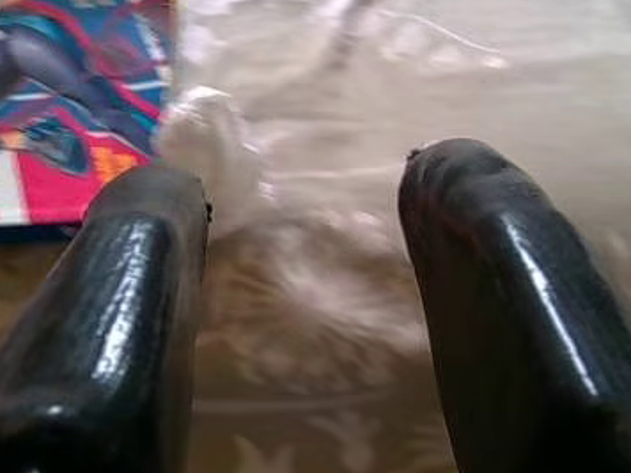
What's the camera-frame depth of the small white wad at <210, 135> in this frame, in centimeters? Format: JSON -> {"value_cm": 26.7}
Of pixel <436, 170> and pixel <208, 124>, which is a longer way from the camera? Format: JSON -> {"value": "pixel <208, 124>"}
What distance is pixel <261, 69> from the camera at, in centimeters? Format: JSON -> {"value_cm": 33.5}
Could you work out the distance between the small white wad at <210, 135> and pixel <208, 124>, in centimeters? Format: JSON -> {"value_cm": 0.4}
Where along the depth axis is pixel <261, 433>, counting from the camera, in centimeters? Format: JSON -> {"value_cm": 31.3}
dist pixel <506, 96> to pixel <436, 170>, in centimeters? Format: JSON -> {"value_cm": 25.3}
